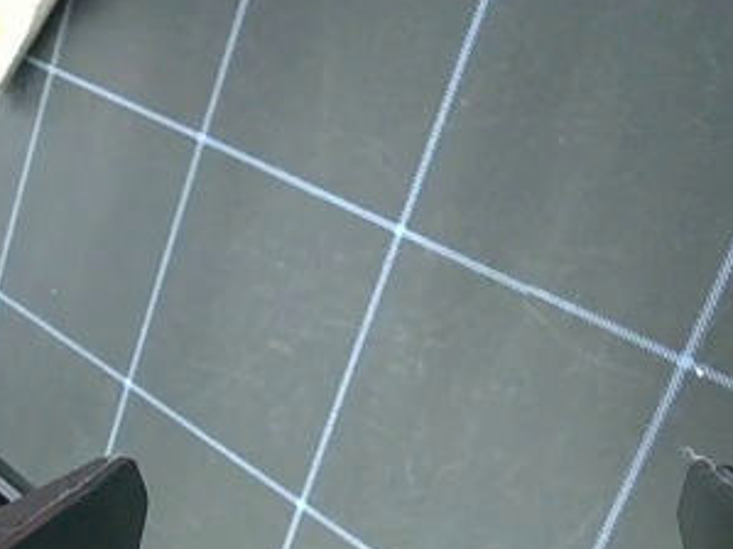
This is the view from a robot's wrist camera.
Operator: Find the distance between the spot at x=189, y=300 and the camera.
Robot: 39 centimeters
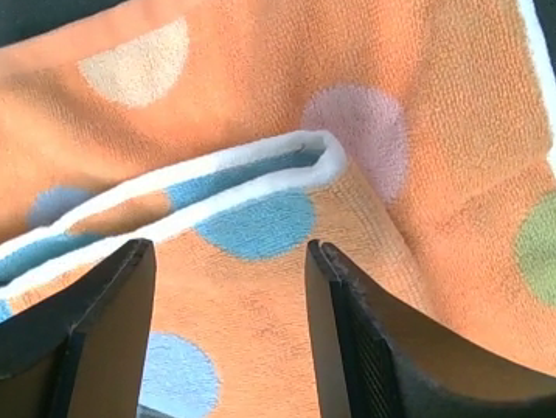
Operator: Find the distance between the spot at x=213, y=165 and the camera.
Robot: 20 centimeters
